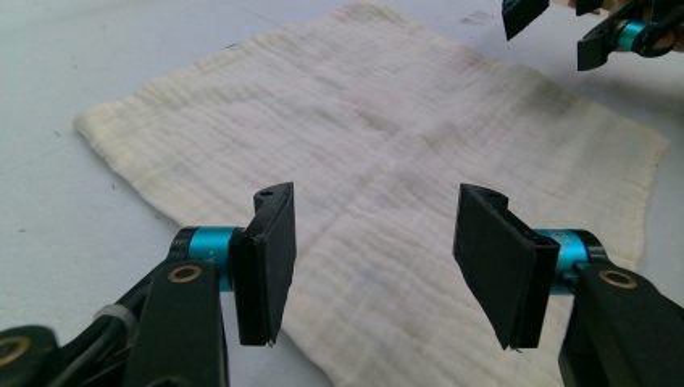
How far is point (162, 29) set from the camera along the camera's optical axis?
28.5 centimetres

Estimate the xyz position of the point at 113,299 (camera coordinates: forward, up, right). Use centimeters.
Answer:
(14.0, -4.2, -9.2)

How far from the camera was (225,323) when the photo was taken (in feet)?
0.418

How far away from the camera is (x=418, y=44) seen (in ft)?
1.061

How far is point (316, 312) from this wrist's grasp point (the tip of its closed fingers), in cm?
5.7

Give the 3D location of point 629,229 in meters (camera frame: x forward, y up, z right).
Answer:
(0.200, -0.021, 0.166)

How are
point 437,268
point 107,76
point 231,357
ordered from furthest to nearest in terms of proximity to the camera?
point 107,76 → point 437,268 → point 231,357

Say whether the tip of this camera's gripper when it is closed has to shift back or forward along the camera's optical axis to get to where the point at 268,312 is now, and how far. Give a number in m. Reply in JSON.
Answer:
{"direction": "back", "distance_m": 0.038}

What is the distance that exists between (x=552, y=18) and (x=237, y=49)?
0.367m

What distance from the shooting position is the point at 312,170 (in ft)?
0.657

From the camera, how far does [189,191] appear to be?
0.590ft

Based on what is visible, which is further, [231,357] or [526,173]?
[526,173]

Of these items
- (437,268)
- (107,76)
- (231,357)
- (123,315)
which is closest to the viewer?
(123,315)

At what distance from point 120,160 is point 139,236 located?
5.4 centimetres

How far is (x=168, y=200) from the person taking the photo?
174 mm

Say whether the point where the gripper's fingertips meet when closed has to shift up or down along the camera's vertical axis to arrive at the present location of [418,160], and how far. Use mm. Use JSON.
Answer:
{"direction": "up", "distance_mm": 28}

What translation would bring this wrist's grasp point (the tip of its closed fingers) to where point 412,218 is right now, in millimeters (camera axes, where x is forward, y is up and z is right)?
(72, -6, 27)

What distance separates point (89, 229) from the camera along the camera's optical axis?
15.8 cm

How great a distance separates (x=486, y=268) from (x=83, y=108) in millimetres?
240

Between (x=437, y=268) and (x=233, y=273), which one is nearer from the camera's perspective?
(x=233, y=273)

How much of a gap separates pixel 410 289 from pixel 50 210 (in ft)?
0.561

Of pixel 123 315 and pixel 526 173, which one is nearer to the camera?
pixel 123 315

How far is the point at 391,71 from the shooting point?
283 mm

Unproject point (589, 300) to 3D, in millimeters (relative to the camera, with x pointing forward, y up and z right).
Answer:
(62, -19, 44)

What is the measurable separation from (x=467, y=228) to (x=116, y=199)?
6.43 inches

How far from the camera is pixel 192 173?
0.615ft
